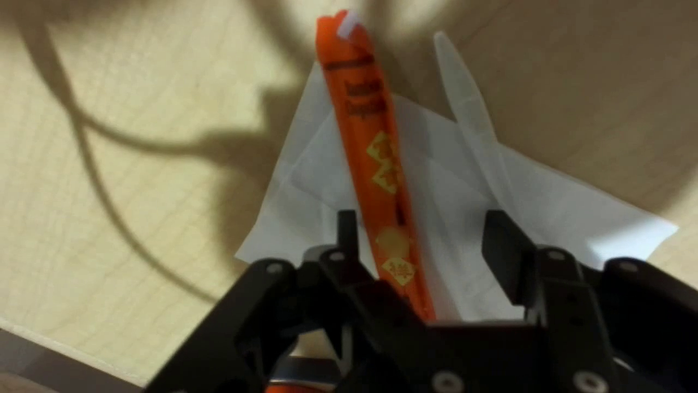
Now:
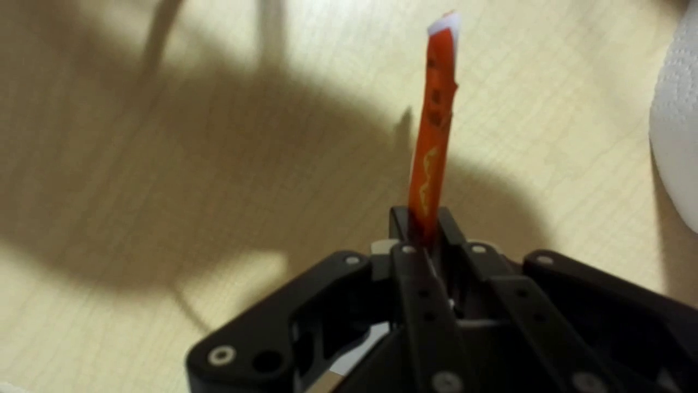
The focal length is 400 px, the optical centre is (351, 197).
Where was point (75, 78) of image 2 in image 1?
out of view
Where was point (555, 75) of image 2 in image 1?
out of view
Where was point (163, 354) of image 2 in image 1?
[21, 221]
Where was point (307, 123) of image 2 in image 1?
out of view
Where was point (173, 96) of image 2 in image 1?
out of view
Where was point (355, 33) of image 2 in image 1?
out of view
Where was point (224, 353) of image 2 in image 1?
on the gripper
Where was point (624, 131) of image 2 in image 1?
out of view
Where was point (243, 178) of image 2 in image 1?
out of view
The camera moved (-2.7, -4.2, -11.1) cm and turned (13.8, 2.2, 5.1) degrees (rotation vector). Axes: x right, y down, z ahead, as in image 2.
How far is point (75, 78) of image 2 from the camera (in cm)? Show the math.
Same point in image 1: out of view, so can't triangulate
Depth by eye ≈ 22.9 cm
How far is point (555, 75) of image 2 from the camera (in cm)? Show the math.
Same point in image 1: out of view, so can't triangulate
Depth by eye ≈ 23.3 cm
